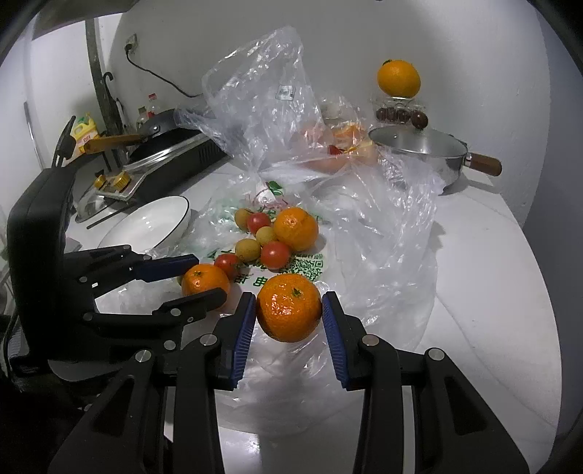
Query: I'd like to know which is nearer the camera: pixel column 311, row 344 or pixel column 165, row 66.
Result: pixel column 311, row 344
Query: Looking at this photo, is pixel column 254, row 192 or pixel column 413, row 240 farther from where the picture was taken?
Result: pixel column 254, row 192
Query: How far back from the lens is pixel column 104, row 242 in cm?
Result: 27.7
